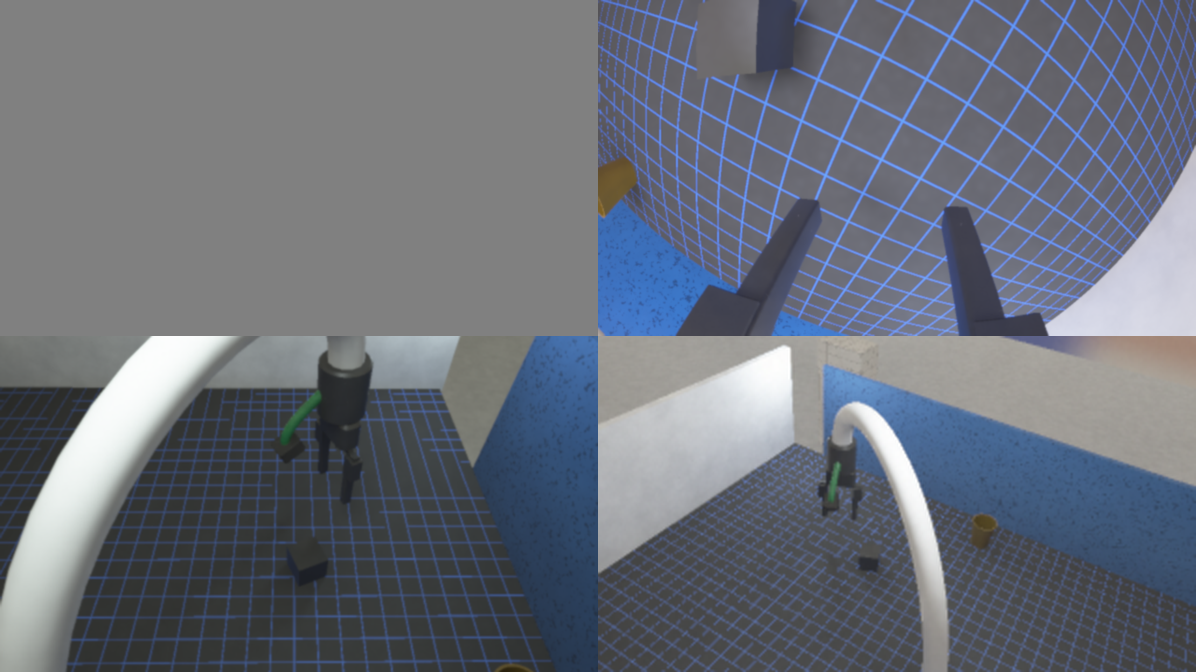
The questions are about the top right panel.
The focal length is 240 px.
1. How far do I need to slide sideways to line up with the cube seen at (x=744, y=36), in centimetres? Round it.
For the cube seen at (x=744, y=36): 7 cm left.
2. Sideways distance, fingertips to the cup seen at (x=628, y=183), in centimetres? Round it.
Estimate: 36 cm left.
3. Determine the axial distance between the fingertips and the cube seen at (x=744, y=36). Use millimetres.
The cube seen at (x=744, y=36): 13 mm.
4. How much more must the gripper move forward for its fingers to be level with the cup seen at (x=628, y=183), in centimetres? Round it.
Close to 4 cm.
